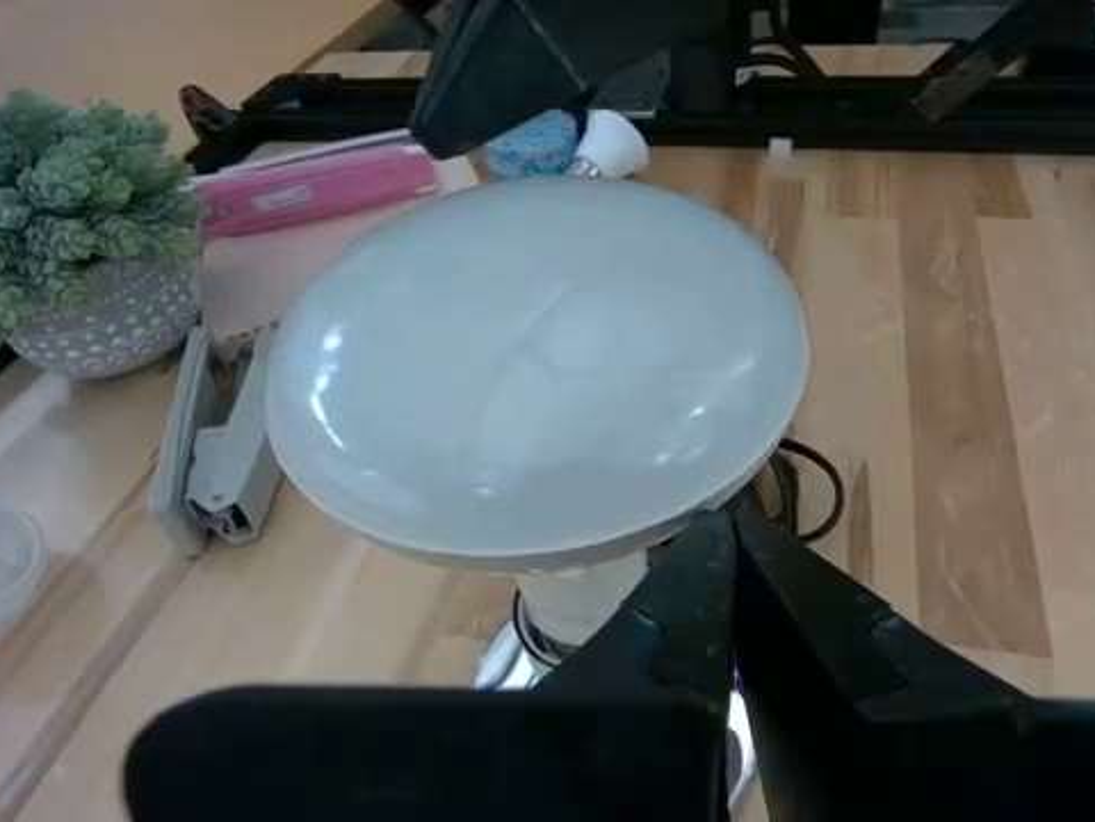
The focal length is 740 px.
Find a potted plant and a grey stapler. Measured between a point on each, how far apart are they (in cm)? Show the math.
Potted plant: at (53, 213), depth ≈ 32.6 cm
Grey stapler: at (215, 478), depth ≈ 30.6 cm
Gap across the image ≈ 14.4 cm
Depth gap = 32.6 − 30.6 = 2.0 cm
Distance = √(gap across the image² + depth gap²) = √(14.4² + 2.0²) = 14.5 cm
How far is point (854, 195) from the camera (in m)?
0.461
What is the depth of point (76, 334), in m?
0.358
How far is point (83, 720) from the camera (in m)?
0.265
